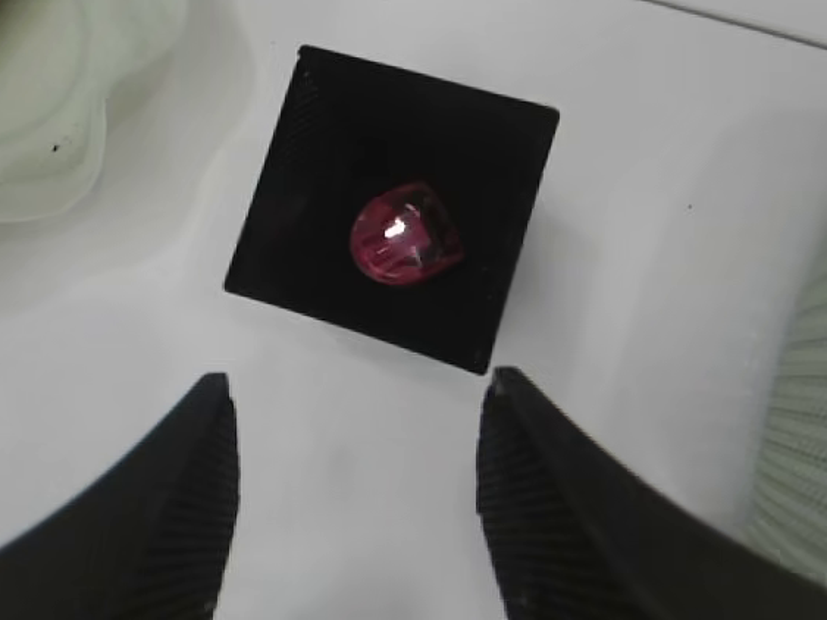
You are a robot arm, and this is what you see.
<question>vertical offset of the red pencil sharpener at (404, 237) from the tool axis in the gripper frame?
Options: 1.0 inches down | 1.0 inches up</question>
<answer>1.0 inches down</answer>
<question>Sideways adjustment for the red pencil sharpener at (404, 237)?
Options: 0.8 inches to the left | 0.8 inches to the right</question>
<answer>0.8 inches to the right</answer>
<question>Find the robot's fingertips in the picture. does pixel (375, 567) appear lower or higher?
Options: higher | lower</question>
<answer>lower</answer>
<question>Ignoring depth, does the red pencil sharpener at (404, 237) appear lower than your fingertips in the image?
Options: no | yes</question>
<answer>no</answer>
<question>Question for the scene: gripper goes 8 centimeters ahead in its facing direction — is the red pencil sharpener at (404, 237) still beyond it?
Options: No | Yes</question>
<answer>Yes</answer>
